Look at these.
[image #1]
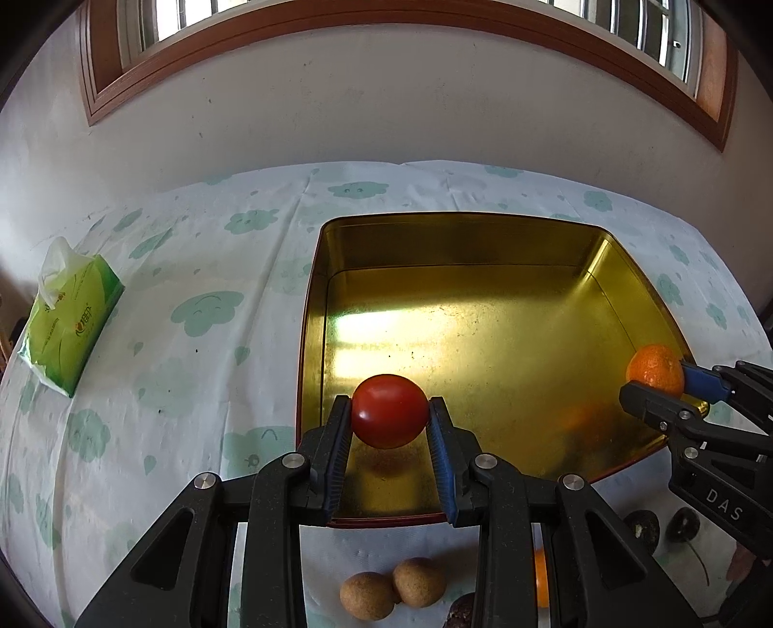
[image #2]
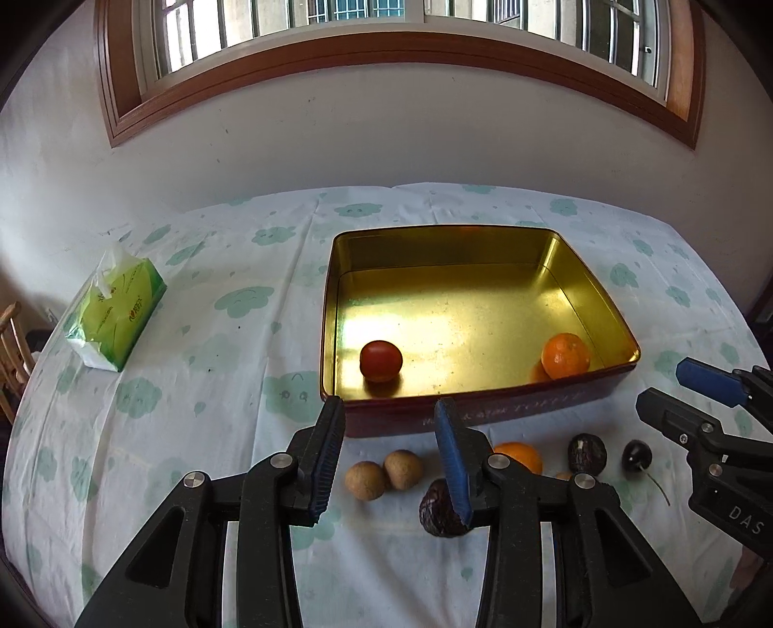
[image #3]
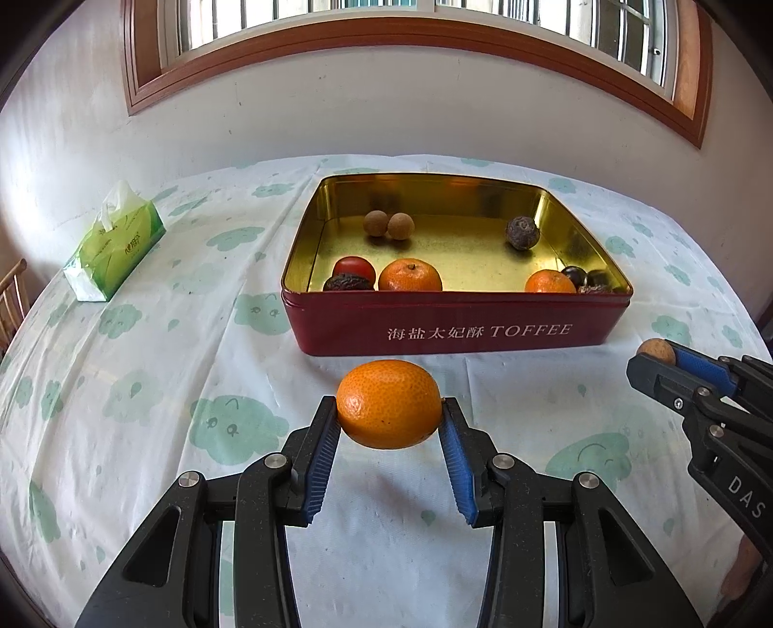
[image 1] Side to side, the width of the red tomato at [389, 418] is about 2.8 cm.
